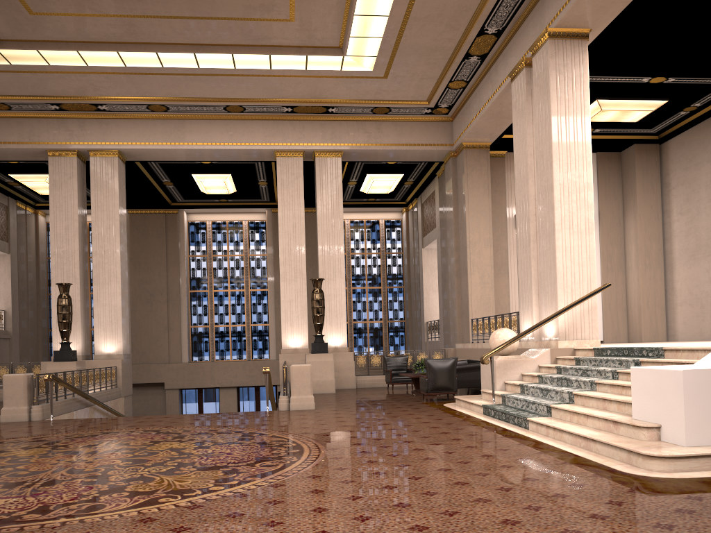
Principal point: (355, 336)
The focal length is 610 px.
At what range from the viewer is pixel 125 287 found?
16144 mm

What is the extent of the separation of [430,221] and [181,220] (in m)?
9.18

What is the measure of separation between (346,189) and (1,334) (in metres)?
12.2

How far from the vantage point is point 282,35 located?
12.4 meters

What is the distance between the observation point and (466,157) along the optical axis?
16.0 m

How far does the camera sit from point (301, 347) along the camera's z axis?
53.2ft

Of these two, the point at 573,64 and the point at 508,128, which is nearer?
the point at 573,64

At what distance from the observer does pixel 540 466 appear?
5345mm

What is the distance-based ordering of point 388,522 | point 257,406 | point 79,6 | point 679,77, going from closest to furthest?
point 388,522, point 79,6, point 679,77, point 257,406

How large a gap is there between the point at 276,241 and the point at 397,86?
9.44 meters

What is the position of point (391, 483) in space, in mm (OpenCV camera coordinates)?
(291, 1170, 4876)

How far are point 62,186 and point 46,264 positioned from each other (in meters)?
8.05

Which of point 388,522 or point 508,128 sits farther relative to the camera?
point 508,128

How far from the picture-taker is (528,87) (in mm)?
11356

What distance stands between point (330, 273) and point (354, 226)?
7.98 meters

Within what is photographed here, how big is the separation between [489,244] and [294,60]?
664 centimetres

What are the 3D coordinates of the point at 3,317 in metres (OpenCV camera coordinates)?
(-11.44, -0.62, 19.89)

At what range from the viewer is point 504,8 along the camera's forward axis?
1125cm

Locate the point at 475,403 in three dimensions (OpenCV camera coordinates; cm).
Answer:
(190, 106, 970)

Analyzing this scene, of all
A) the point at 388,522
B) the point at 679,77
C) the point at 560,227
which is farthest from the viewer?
the point at 679,77

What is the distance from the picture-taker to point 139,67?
13.3 metres

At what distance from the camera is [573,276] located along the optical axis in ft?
33.7

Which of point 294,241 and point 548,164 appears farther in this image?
point 294,241
